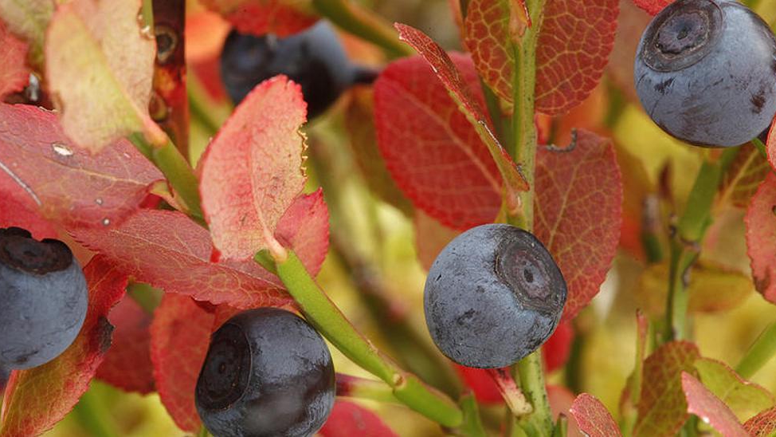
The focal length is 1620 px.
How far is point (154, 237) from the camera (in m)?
0.084
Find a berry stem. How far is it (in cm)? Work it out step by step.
Location: (362, 346)
Edge pixels: (276, 265), (456, 426)
Span in pixels = √((456 - 276)² + (426 - 265)²) = 241 px
True span ≈ 1.3 cm
Distance = focal length · true span / span in pixels = 1620 · 1.3 / 241 = 8.7 cm
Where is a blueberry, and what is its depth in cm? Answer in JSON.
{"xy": [493, 296], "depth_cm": 8.3}
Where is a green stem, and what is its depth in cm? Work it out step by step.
Location: (692, 239)
Edge pixels: (668, 339), (727, 149)
Span in pixels = √((727 - 668)² + (339 - 149)²) = 199 px
True span ≈ 1.3 cm
Distance = focal length · true span / span in pixels = 1620 · 1.3 / 199 = 10.6 cm
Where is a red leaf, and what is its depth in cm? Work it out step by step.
Location: (182, 261)
Edge pixels: (72, 230), (288, 301)
Span in pixels = √((288 - 72)² + (301 - 230)²) = 227 px
True span ≈ 1.2 cm
Distance = focal length · true span / span in pixels = 1620 · 1.2 / 227 = 8.6 cm
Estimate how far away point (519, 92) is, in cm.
8.8
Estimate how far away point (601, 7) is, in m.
0.089
